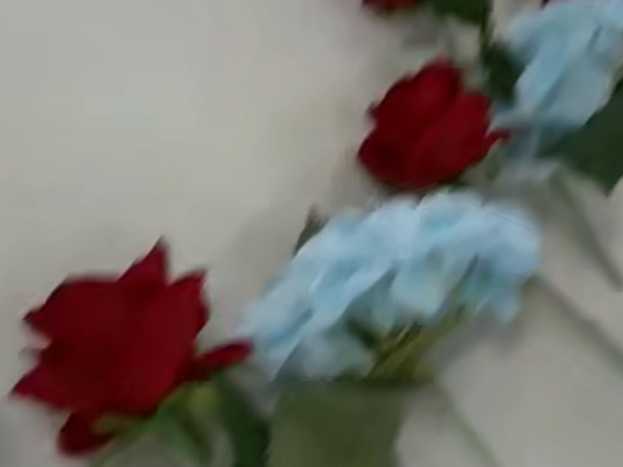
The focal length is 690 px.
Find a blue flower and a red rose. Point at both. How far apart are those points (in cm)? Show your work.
Blue flower: at (396, 263), depth: about 31.4 cm
Red rose: at (133, 341), depth: about 25.9 cm
Gap across the image: about 10.8 cm
Depth gap = 31.4 - 25.9 = 5.5 cm
Total distance = sqrt(gap across the image^2 + depth gap^2) = sqrt(10.8^2 + 5.5^2) = 12.1 cm
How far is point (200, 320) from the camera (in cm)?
29.5
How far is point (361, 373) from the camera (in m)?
0.34
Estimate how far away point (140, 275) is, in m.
0.27
